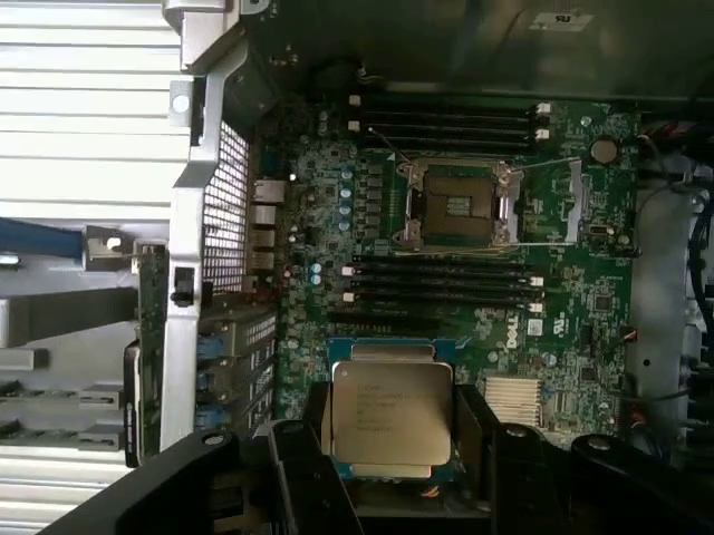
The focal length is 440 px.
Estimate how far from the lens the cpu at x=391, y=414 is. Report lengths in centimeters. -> Maybe 14.3 cm.
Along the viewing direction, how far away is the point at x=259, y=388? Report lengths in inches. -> I'd estimate 13.0 in.
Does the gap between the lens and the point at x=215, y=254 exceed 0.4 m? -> no
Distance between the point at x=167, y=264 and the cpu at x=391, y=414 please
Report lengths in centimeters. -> About 27.2 cm apart.
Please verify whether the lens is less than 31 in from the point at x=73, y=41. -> yes
